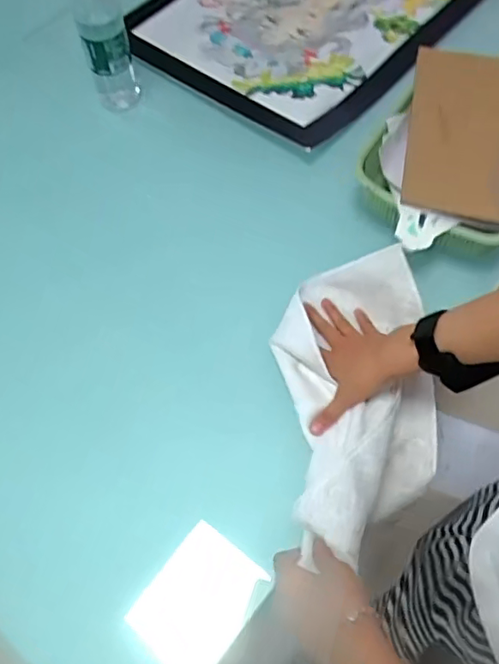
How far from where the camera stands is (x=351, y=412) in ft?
2.056

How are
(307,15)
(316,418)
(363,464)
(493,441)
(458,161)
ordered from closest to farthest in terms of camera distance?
(363,464), (316,418), (458,161), (307,15), (493,441)

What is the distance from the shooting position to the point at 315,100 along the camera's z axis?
2.967 ft

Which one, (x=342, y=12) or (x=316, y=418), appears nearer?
(x=316, y=418)

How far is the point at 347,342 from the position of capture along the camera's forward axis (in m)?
0.663

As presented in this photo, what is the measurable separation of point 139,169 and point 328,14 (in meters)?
0.445

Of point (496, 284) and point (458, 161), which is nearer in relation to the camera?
point (496, 284)

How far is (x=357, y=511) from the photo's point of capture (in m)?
0.519

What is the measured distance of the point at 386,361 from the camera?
23.75 inches

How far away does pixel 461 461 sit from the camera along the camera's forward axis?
50.84 inches

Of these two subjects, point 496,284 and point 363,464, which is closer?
point 363,464

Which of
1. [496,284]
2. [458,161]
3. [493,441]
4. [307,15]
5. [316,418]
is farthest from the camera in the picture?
[493,441]

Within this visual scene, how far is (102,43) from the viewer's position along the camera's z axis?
0.820 meters

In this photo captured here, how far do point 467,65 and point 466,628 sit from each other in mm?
743

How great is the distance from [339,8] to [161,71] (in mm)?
370

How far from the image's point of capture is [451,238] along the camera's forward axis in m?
0.713

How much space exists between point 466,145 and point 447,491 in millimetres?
776

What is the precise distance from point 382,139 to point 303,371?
0.338 meters

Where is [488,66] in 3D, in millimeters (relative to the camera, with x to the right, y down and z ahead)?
(347, -386, 854)

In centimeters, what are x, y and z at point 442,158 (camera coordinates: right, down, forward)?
(30.0, -26.8, 90.8)

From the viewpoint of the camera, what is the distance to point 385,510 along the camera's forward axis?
616 mm

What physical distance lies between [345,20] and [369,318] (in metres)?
0.645

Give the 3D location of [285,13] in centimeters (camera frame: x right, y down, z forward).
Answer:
(6.4, -57.9, 106.2)
